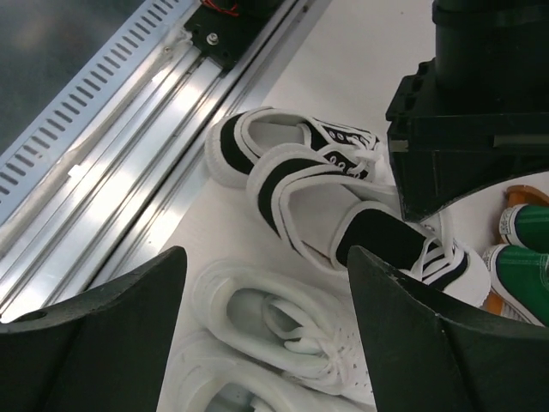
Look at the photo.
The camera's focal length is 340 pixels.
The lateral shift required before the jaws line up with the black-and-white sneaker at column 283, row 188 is 10 millimeters to the right.
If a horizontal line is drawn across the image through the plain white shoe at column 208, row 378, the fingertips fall above it.
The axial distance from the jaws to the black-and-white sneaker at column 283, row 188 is 85 millimeters.
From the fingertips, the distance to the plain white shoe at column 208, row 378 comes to 147 millimeters.
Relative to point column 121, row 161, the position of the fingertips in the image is lower.
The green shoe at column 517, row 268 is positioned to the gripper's right.
